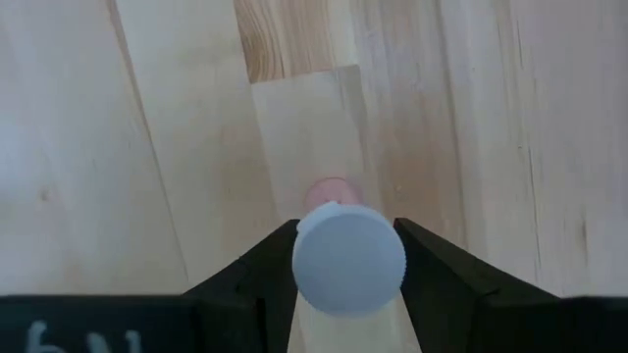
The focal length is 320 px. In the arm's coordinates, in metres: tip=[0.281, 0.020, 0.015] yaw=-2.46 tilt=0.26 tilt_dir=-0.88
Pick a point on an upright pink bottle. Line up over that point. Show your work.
Upright pink bottle: at (332, 191)
Spot straight below the gripper: (349, 231)
Error right in the picture: about -0.005 m
Error up in the picture: about 0.009 m
Picture right, in the arm's axes = (cos(yaw), sin(yaw)) = (cos(-2.46), sin(-2.46)) = (-0.777, -0.630)
Picture up, in the arm's axes = (-sin(yaw), cos(yaw)) = (0.630, -0.777)
Move = error right * picture right + error up * picture up = -0.005 * (-0.777, -0.630) + 0.009 * (0.630, -0.777) = (0.010, -0.004) m
Target = tip + move = (0.281, 0.020) + (0.010, -0.004) = (0.291, 0.016) m
Length of the move = sqrt(0.010^2 + (-0.004)^2) = 0.011 m
Lined up before the move (within 0.02 m)? 0.011 < 0.02, so yes
